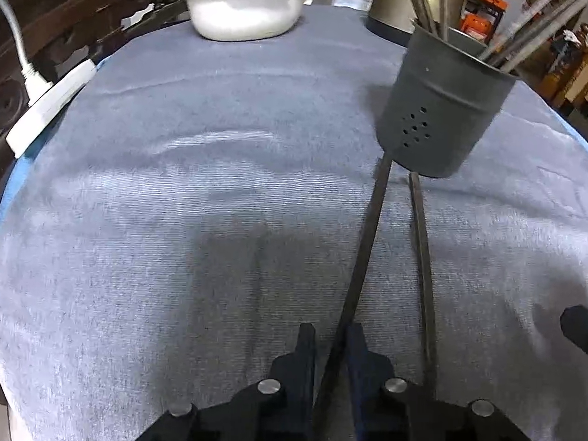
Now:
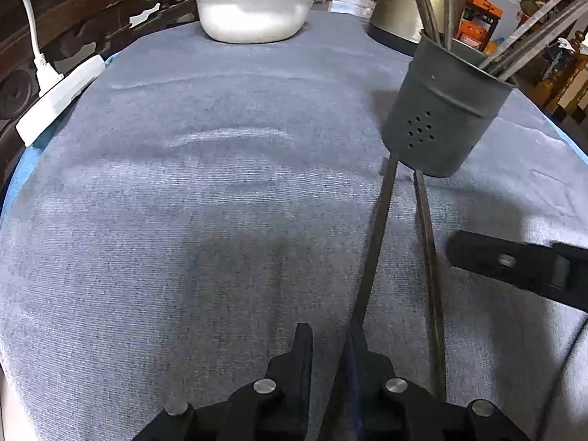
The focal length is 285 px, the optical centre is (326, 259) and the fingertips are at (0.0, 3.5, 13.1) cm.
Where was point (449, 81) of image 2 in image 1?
[445, 73]
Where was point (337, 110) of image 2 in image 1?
[329, 108]
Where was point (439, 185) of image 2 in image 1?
[438, 187]
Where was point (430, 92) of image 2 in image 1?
[425, 87]
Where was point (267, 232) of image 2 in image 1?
[247, 245]
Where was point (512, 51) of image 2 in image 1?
[515, 41]
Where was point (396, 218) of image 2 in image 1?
[389, 225]
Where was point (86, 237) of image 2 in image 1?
[71, 251]
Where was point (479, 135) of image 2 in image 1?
[480, 131]
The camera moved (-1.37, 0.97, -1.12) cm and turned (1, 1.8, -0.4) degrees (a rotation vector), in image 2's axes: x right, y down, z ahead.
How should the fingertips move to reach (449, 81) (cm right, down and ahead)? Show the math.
Match in image 1: (445, 73)
Lens distortion: too large to triangulate
Depth ≈ 14.7 cm
Right of the camera ≈ 8.1 cm
Down from the camera ≈ -11.7 cm
Offset = (right, down, depth) - fingertips = (8.1, -11.7, 14.7) - (0.0, 3.5, 13.1) = (8.1, -15.2, 1.6) cm
If I closed now, would that point be between the fingertips? no
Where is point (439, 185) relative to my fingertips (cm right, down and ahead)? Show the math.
Match in image 1: (438, 187)
Lens distortion: too large to triangulate
Depth ≈ 21.2 cm
Right of the camera ≈ 9.2 cm
Down from the camera ≈ -6.0 cm
Offset = (right, down, depth) - fingertips = (9.2, -6.0, 21.2) - (0.0, 3.5, 13.1) = (9.2, -9.5, 8.1) cm
If I closed now, would that point be between the fingertips? no
